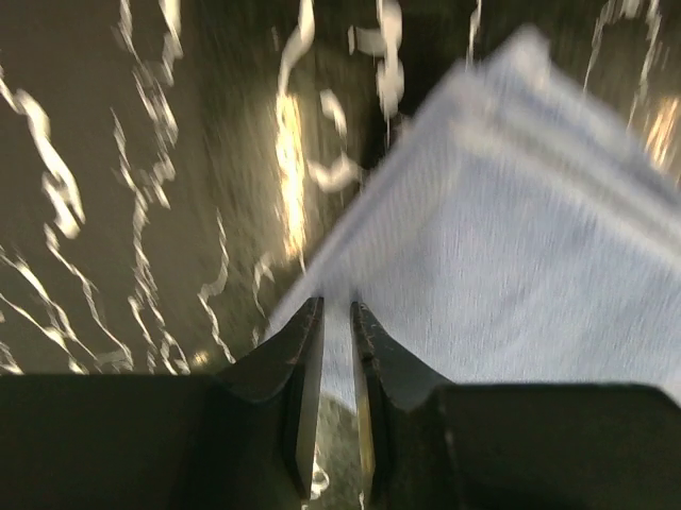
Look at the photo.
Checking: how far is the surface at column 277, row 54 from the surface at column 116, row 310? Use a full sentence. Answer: The direct distance between the surface at column 277, row 54 and the surface at column 116, row 310 works out to 13.2 centimeters.
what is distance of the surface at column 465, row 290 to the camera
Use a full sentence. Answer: The range from the camera to the surface at column 465, row 290 is 15.9 centimeters.
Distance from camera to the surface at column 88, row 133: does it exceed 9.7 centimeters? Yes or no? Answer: yes
